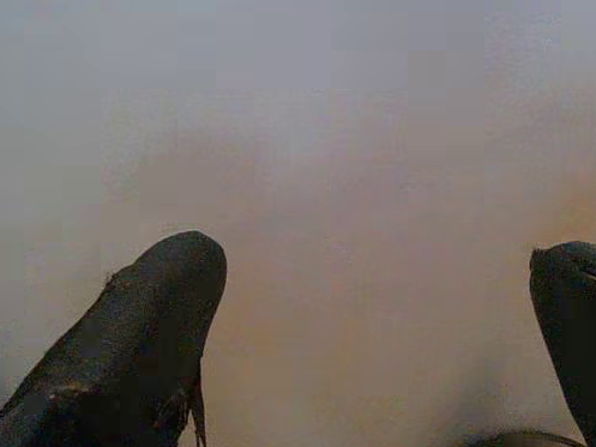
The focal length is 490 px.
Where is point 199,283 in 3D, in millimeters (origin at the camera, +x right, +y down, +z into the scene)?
(-17, 11, 89)

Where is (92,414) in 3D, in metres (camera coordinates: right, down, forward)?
(-0.025, 0.023, 0.061)

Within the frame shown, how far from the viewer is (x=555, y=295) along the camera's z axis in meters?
0.087

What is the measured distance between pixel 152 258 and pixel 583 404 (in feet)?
0.249

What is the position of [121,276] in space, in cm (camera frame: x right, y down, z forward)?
(-2.8, 0.8, 8.1)

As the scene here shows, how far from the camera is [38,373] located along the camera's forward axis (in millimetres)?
63

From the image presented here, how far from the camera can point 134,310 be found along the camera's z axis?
70 millimetres

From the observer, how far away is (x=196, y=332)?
8.7cm

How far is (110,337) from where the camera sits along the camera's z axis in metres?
0.066

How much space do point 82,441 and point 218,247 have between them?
0.046 metres

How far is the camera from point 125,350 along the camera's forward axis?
0.065 metres

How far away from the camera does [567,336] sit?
0.082 meters

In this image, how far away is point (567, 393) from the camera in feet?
0.273

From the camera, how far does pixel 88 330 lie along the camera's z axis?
0.068 m
